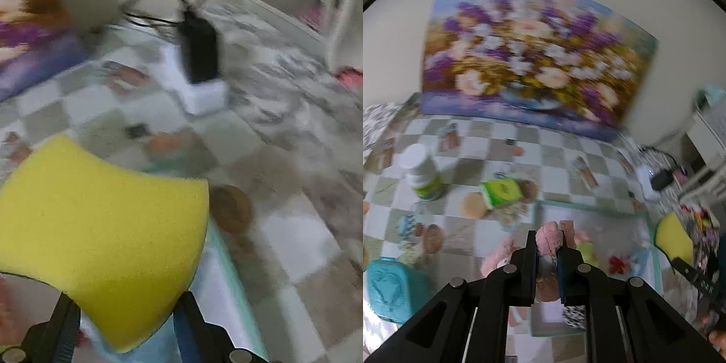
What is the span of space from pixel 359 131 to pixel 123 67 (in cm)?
32.5

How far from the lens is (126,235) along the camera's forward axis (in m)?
0.107

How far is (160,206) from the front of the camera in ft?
0.376

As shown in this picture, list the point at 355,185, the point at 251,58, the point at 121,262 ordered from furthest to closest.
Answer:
the point at 251,58, the point at 355,185, the point at 121,262

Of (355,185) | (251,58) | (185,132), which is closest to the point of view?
(355,185)

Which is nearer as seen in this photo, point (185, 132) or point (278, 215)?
point (278, 215)

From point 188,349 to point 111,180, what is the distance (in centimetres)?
7.2

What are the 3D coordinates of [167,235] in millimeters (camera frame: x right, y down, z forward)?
(-5, 19, 109)

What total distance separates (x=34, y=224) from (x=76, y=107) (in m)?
0.293

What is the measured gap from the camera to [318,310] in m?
0.225

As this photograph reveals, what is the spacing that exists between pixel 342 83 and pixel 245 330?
13.72 inches

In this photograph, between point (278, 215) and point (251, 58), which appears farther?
point (251, 58)

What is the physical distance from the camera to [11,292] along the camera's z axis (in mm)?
243

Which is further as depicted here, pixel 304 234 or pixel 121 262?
pixel 304 234

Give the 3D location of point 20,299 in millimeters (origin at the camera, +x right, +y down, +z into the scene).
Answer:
(-147, 108, 239)

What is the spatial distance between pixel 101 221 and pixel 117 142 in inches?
9.20

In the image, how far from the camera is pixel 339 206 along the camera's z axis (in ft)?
0.906

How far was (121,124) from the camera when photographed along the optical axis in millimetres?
349

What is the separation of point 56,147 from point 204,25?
23.0 centimetres

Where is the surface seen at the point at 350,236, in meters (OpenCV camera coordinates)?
(0.164, 0.046, 0.259)

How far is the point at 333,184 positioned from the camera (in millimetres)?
290

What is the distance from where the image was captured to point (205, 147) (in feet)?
1.067

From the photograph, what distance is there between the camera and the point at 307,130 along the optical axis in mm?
331
